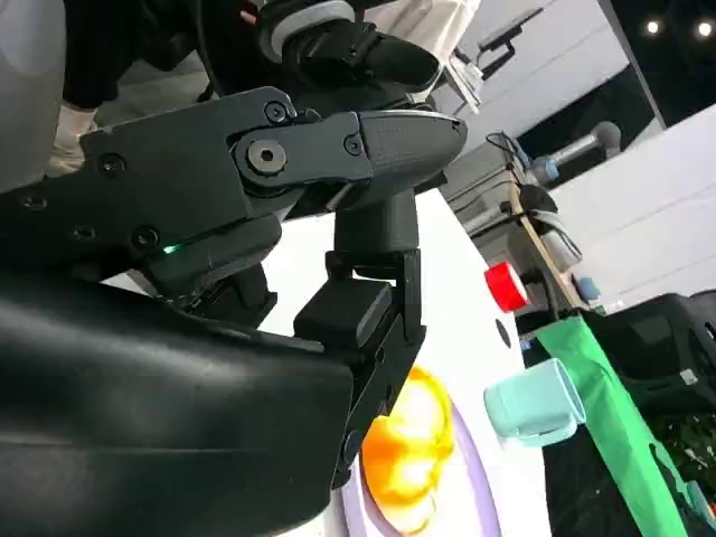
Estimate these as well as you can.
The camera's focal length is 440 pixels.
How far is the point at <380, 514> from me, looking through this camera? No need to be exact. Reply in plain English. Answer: 25 cm from the camera.
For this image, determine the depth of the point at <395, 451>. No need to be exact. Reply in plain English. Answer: Estimated at 26 cm.
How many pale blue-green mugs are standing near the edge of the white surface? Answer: There is one pale blue-green mug near the edge.
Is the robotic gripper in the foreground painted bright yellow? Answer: No, it's black.
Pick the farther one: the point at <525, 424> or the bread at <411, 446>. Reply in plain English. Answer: It would be the point at <525, 424>.
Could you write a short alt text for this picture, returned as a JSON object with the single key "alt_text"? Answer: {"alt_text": "Tilted close-up of a black robotic gripper over a white tabletop with household items on it, in an indoor workspace."}
